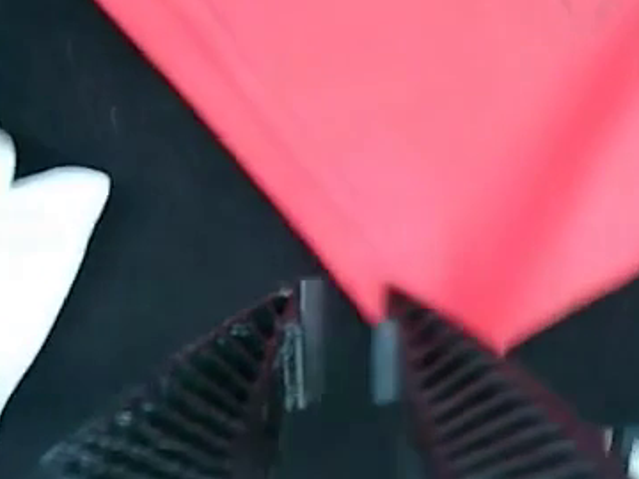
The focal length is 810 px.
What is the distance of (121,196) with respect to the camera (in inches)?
8.54

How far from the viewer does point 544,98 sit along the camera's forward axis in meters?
0.185

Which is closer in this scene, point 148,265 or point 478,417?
point 478,417

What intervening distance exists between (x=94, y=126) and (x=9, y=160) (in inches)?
0.84

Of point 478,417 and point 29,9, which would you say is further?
point 29,9

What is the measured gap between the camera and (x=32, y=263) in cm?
20.9

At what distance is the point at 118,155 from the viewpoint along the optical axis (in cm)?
21.2

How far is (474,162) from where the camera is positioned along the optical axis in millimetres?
189

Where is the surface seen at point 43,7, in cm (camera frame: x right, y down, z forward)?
(-6.6, -5.5, 19.6)

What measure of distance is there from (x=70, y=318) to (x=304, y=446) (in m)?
0.076

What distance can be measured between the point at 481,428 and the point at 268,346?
3.4 cm

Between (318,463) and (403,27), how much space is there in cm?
13.1

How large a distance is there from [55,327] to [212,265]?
1.90 inches

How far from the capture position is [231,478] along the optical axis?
9.1 cm

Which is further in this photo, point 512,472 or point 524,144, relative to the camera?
point 524,144

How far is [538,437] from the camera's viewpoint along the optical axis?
0.309ft

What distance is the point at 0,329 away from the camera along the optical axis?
8.35 inches

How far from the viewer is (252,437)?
101mm

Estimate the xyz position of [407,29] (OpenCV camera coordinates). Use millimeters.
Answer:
(20, -49, 183)

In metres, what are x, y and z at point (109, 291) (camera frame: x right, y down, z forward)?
(-0.057, 0.014, 0.229)
